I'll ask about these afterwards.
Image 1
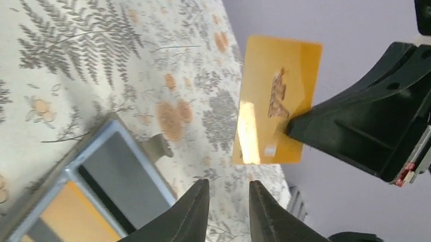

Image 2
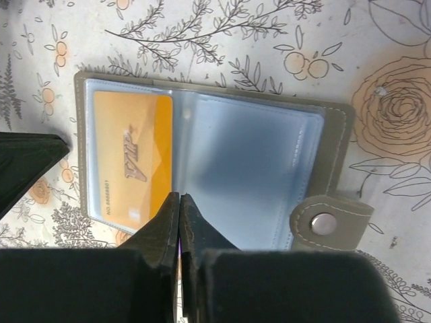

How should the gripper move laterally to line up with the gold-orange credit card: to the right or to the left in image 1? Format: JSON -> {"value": "right"}
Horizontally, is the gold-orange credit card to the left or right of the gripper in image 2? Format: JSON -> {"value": "left"}
